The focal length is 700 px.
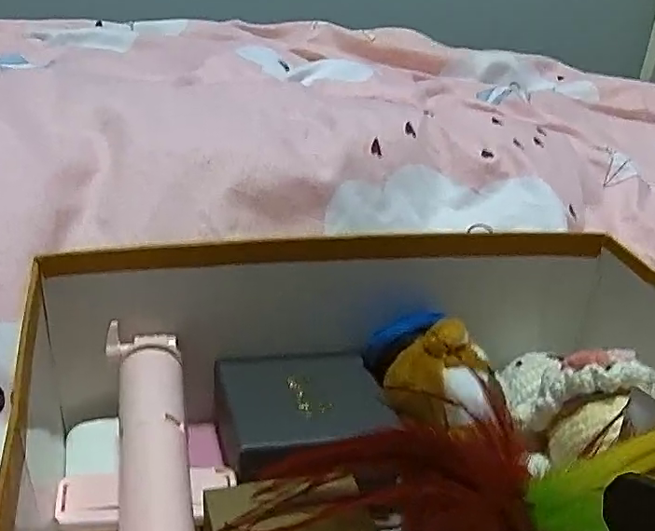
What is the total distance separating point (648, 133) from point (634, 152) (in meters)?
0.11

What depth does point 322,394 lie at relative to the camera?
311 mm

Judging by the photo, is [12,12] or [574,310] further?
[12,12]

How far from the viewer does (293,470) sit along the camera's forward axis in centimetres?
24.8

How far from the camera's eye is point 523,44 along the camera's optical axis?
199.8 centimetres

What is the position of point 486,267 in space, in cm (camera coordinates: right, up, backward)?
(8.1, 0.0, -34.9)

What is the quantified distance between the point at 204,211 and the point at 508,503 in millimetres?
260

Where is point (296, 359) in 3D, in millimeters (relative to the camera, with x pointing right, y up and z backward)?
(-15, -46, -338)

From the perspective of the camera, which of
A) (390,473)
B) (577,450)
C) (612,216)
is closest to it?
(390,473)

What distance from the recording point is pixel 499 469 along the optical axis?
0.757 ft

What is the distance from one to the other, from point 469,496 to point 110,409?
183 millimetres

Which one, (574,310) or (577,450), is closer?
(577,450)

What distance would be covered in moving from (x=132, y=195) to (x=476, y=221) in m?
0.25

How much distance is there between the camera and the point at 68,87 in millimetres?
496

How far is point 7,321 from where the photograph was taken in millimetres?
339

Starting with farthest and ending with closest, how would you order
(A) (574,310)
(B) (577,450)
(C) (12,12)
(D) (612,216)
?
(C) (12,12), (D) (612,216), (A) (574,310), (B) (577,450)

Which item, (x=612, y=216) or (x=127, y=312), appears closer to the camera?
(x=127, y=312)

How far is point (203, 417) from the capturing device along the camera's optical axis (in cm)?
34.3

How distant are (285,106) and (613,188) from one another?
330 millimetres

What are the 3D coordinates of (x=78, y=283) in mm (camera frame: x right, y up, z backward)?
(-110, -6, -297)

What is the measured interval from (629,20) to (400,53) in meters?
1.46

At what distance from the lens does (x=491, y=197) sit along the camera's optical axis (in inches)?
20.76

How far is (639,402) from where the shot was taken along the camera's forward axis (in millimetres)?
276
